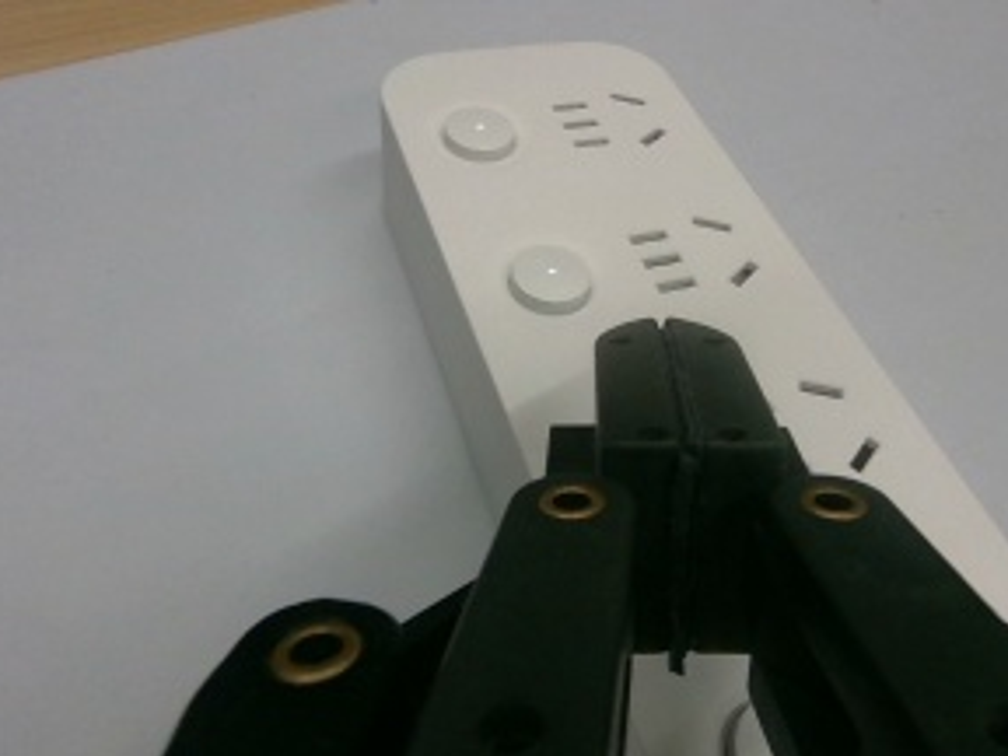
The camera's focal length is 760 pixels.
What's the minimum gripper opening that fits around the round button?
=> 0.014 meters.
